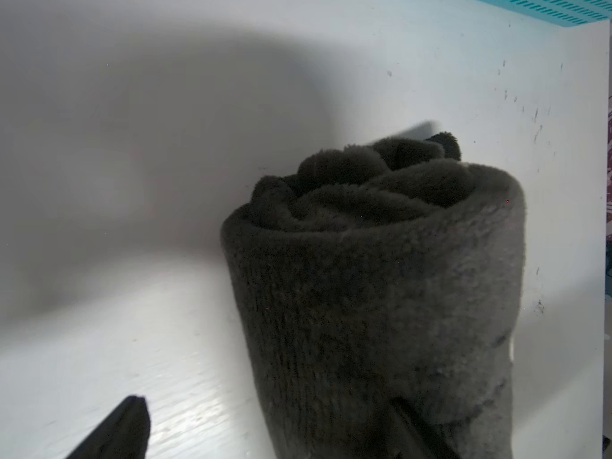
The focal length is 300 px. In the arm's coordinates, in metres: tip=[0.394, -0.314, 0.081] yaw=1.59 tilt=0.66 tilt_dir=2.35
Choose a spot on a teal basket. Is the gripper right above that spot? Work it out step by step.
Teal basket: at (566, 0)
Where the gripper would land: (206, 343)
Gap right in the picture ≈ 0.281 m
Gap up in the picture ≈ 0.222 m
Picture right, in the arm's axes = (cos(yaw), sin(yaw)) = (cos(1.59), sin(1.59)) = (-0.019, 1.000)
Picture up, in the arm's axes = (-sin(yaw), cos(yaw)) = (-1.000, -0.019)
Move = gap right × picture right + gap up × picture up = 0.281 × (-0.019, 1.000) + 0.222 × (-1.000, -0.019) = (-0.227, 0.277) m
Target = tip + move = (0.394, -0.314) + (-0.227, 0.277) = (0.167, -0.037) m
Distance to move = √((-0.227)² + 0.277²) = 0.358 m
Lined up (within 0.02 m)? 0.358 ≥ 0.02, so no
